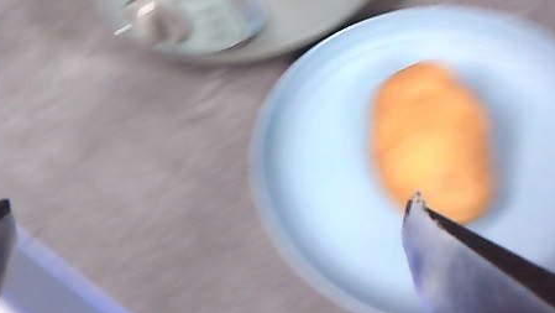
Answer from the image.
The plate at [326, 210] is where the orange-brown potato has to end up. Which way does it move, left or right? left
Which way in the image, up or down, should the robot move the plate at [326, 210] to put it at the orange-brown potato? up
